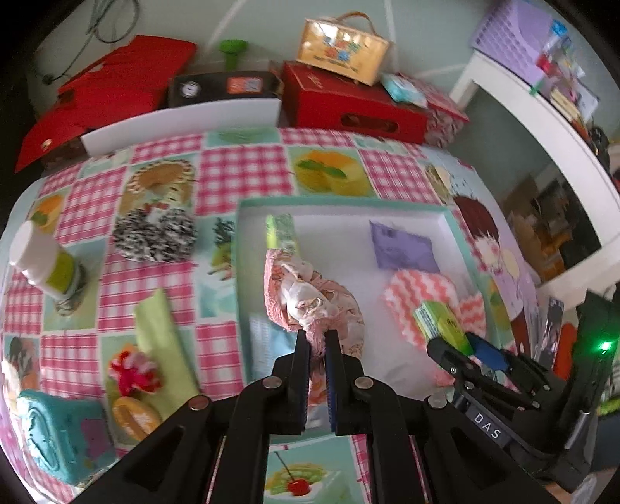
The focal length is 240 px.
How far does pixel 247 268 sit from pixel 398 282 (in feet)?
0.504

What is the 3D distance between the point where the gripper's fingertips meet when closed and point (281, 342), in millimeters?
58

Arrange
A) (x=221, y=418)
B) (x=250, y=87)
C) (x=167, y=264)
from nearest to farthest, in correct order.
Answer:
(x=221, y=418) < (x=167, y=264) < (x=250, y=87)

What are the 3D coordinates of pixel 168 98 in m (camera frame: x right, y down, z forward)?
(-0.242, -0.290, 0.260)

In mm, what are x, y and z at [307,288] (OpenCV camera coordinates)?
(-3, 8, 118)

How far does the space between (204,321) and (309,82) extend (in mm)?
476

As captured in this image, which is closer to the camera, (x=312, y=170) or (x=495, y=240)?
(x=312, y=170)

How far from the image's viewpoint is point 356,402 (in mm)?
71

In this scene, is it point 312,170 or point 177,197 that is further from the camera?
point 312,170

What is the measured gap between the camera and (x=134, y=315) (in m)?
0.179

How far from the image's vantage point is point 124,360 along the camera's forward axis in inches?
5.59

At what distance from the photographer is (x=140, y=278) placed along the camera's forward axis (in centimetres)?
19.8

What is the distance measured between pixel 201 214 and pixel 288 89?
0.376 m

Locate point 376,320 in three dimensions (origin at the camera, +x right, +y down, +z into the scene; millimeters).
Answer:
(62, 47, 231)

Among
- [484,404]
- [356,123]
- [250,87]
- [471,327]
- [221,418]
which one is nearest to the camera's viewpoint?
[221,418]

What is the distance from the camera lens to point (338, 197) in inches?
10.04

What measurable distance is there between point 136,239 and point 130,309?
0.229 ft

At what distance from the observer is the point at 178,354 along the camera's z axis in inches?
6.86

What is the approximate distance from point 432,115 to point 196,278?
2.174ft

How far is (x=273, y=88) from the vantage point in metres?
0.317

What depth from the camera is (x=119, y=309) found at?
18.0 centimetres

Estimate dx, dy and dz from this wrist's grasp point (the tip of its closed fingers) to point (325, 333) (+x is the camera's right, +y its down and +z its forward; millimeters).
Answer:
(6, -6, -20)

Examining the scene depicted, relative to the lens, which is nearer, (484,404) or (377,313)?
(484,404)

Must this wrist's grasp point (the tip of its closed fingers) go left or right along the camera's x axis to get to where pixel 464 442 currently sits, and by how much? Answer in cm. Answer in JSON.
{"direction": "right", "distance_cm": 4.5}

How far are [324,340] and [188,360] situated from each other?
14.4 cm

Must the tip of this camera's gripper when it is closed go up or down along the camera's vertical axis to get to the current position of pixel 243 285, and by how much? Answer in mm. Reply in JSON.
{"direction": "up", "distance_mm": 23}

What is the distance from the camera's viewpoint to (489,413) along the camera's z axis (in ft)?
0.275
